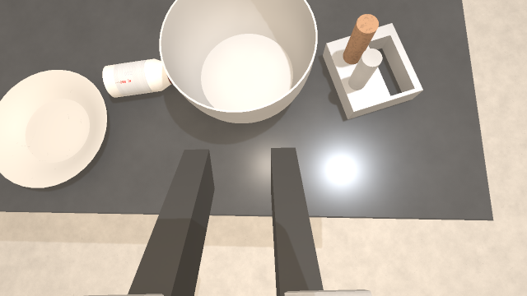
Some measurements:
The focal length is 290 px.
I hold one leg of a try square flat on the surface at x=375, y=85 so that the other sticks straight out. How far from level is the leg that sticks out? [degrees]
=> approx. 90°
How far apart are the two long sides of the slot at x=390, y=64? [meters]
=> approx. 0.03 metres
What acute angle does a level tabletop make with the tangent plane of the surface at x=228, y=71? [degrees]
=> approx. 0°
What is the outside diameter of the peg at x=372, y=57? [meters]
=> approx. 0.02 metres
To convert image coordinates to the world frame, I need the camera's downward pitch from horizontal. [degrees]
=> approx. 78°
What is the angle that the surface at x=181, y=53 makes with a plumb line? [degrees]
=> approx. 12°
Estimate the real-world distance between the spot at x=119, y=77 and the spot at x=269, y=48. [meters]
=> approx. 0.21 metres
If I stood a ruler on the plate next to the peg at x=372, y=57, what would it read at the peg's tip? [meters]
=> approx. 0.06 metres
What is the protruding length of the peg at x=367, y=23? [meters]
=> approx. 0.07 metres
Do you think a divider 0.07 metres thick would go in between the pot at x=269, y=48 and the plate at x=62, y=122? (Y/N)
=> Y
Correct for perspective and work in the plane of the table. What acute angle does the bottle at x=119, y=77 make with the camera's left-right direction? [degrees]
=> approx. 7°
